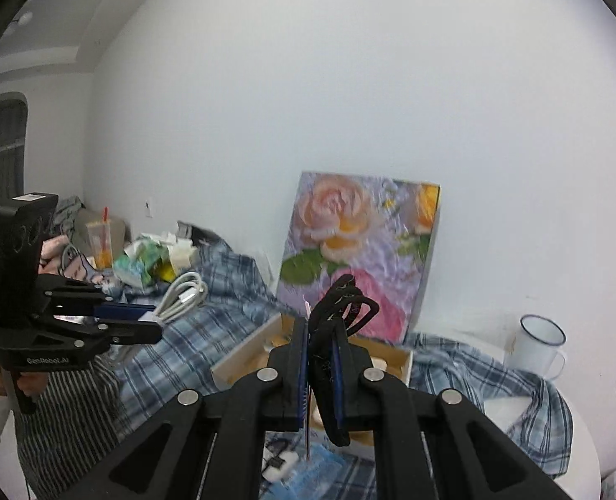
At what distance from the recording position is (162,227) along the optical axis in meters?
0.976

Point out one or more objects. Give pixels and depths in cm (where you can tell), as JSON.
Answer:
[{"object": "cable", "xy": [184, 296]}, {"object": "white enamel mug", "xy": [539, 349]}, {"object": "blue packet", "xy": [307, 479], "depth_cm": 17.3}]

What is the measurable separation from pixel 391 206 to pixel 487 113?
11.34 inches

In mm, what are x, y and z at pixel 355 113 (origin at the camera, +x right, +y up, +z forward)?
(101, 297, 494)

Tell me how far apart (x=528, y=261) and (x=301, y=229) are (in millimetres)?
489

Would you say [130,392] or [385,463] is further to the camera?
[130,392]

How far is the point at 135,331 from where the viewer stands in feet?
0.489

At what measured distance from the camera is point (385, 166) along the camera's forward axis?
19.37 inches

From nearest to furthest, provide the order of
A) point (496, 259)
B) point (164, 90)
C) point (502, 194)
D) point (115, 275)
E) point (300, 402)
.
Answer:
1. point (300, 402)
2. point (502, 194)
3. point (496, 259)
4. point (115, 275)
5. point (164, 90)

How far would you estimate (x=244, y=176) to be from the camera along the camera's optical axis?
68.2 cm

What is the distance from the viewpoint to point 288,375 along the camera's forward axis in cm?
7.7

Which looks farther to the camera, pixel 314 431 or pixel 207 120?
pixel 207 120

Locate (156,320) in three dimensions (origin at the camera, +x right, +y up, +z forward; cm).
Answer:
(-11.7, -5.3, 16.8)

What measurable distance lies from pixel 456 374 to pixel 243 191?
0.660 metres

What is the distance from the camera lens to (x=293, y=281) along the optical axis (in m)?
0.553

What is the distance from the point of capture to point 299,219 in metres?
0.557

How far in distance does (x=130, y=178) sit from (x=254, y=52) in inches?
38.09

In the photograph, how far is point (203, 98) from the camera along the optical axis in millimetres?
709
